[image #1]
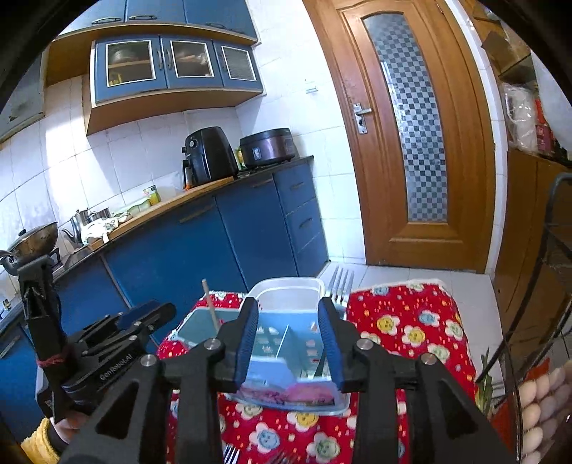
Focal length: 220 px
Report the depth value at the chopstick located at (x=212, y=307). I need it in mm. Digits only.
261
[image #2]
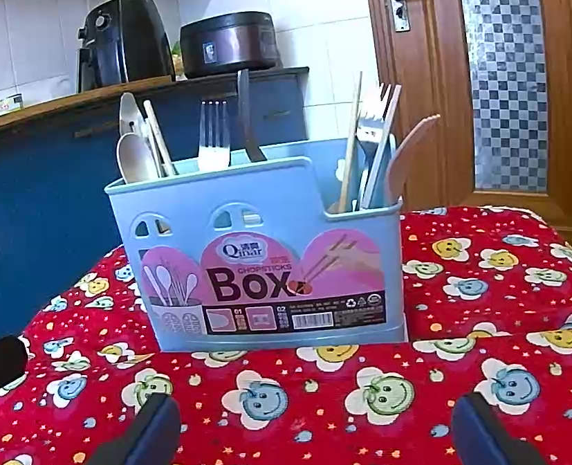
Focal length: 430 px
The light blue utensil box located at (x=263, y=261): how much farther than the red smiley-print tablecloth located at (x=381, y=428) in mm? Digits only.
53
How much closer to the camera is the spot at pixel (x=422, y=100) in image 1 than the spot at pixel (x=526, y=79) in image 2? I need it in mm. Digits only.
330
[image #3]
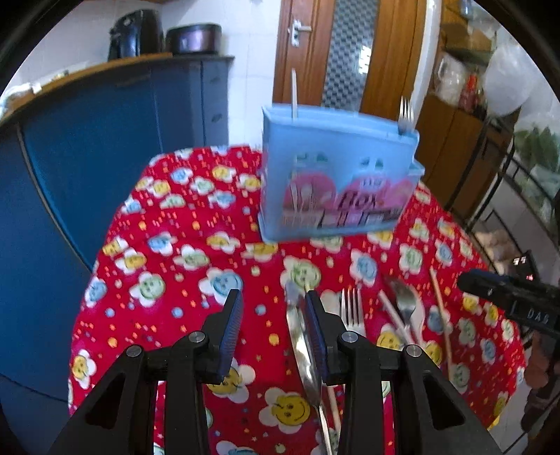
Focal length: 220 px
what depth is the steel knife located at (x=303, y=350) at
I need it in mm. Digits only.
160
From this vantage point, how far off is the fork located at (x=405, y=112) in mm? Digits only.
206
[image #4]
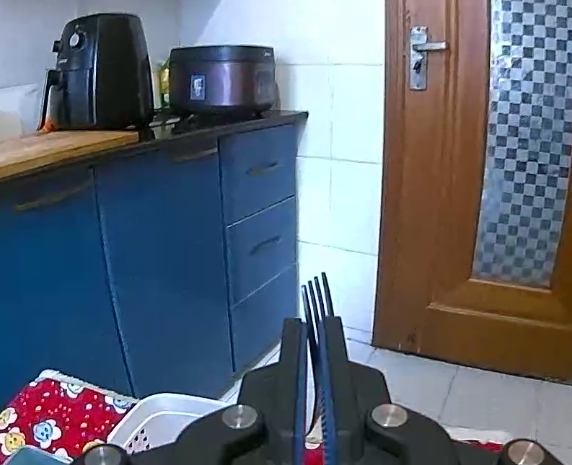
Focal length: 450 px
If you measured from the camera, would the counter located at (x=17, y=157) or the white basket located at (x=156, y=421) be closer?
white basket
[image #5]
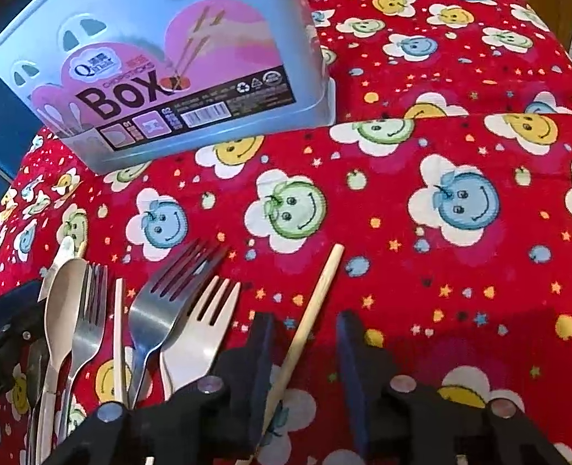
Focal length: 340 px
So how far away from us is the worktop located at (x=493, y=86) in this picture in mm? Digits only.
157
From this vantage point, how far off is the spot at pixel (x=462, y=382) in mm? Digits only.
94
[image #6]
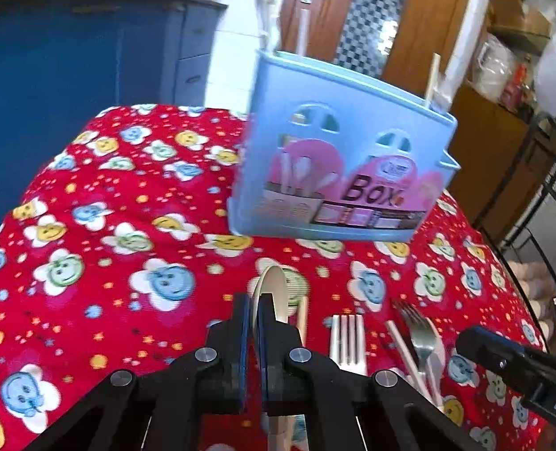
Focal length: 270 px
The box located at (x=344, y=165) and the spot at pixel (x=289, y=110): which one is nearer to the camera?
spot at pixel (x=289, y=110)
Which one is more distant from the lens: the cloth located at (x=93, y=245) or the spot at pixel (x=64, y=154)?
spot at pixel (x=64, y=154)
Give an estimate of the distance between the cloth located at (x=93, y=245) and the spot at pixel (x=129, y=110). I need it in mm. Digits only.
272
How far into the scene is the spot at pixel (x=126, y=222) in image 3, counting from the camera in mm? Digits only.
252
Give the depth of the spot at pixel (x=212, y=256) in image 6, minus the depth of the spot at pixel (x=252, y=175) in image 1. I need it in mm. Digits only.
-728
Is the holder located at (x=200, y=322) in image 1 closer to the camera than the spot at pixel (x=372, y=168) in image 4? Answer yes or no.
Yes.
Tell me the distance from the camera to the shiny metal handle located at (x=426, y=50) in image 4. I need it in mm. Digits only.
1102
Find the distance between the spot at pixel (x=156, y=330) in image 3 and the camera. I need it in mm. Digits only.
157
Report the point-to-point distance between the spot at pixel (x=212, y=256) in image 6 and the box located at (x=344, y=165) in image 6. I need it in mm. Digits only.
108
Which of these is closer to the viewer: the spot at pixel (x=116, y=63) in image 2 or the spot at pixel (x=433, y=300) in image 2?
spot at pixel (x=433, y=300) in image 2
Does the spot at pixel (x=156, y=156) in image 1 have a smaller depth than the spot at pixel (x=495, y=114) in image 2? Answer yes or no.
Yes.
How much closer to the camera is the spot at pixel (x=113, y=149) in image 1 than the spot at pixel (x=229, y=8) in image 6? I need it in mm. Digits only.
230
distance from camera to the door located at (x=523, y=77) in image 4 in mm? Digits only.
1010
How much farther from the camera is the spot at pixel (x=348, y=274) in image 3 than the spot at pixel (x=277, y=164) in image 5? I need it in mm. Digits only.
53
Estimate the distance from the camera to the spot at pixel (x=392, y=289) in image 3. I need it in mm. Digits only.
198
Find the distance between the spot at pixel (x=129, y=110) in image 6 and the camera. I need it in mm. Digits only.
339
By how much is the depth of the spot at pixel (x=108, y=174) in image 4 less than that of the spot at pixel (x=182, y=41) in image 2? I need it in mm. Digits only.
506
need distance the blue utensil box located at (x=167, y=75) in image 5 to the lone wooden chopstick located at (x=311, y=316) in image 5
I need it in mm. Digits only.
129
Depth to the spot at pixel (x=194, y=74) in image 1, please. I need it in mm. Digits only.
786
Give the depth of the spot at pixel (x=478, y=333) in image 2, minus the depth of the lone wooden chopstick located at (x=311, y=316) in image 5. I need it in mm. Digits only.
146
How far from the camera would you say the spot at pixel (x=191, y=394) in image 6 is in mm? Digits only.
60
